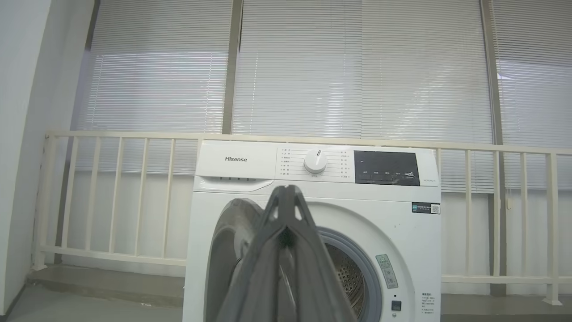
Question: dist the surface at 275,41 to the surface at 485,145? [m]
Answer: 1.49 meters

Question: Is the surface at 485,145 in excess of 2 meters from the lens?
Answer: nope

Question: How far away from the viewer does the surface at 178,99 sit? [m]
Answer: 1.47 meters

